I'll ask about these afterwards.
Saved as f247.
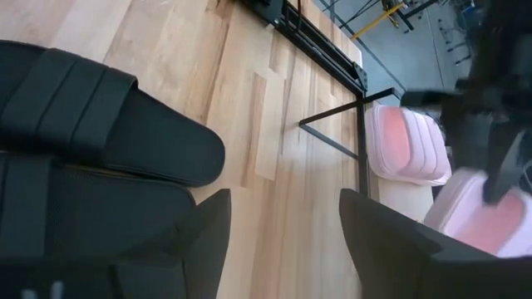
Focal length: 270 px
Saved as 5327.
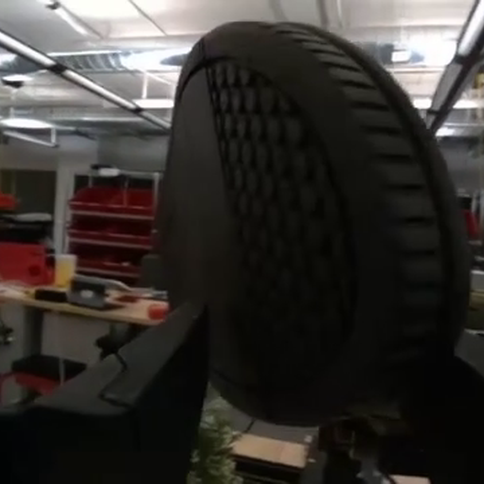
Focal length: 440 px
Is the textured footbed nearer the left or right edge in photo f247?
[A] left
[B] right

A

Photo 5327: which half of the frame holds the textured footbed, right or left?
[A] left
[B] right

B

